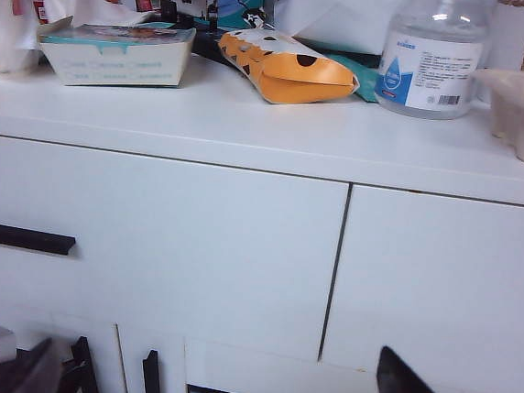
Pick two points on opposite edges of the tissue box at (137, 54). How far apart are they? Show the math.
Actual size ≈ 12.7 cm
Edge pixels: (44, 54), (190, 54)
Size in the image = 190 - 44 = 146 px
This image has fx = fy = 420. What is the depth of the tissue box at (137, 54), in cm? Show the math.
Distance from the camera = focal length * actual size / size in the image = 420 * 12.7 / 146 = 36.5 cm
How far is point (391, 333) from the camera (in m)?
0.355
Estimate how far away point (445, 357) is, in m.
0.357
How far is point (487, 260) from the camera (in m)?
0.306
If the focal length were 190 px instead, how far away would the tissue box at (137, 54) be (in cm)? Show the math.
Distance from the camera = focal length * actual size / size in the image = 190 * 12.7 / 146 = 16.5 cm
